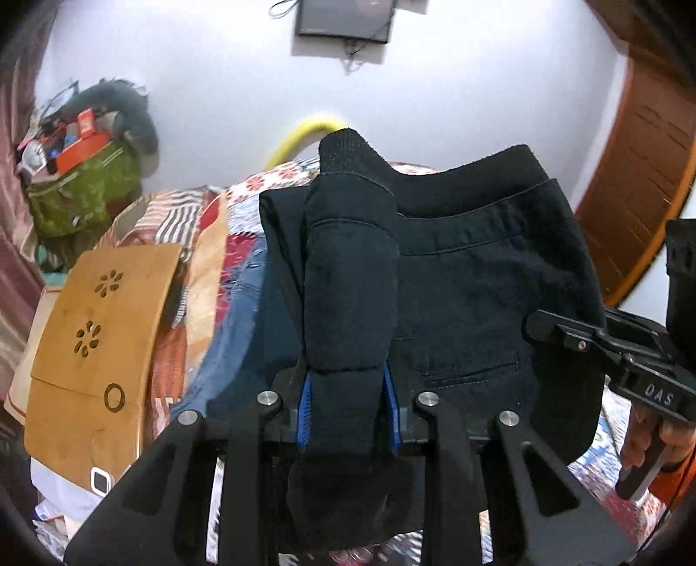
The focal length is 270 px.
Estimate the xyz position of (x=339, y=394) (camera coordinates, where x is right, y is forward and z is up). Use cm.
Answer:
(-0.4, 9.0, -4.0)

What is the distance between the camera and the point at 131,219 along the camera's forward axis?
0.544 m

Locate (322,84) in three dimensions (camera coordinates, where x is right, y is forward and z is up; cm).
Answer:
(-11.7, 93.9, 85.9)

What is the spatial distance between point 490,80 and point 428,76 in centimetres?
35.2

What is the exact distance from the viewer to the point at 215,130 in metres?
0.999

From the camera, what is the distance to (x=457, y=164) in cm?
132.7

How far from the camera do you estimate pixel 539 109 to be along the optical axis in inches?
40.44

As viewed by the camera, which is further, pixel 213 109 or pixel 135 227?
pixel 213 109

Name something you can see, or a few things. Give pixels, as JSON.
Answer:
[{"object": "wooden board", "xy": [96, 331]}, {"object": "black pants", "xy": [479, 279]}]

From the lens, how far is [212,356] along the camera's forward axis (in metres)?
0.274

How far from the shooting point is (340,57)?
84.9 cm

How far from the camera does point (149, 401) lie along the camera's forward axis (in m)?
0.288

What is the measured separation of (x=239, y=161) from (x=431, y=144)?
0.978 m

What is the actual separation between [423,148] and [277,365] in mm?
1329

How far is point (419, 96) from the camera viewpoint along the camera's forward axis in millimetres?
1021

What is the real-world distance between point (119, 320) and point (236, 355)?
269 millimetres

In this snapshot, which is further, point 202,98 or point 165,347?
point 202,98

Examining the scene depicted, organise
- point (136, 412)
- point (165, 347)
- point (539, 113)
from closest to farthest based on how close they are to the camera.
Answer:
point (136, 412) < point (165, 347) < point (539, 113)
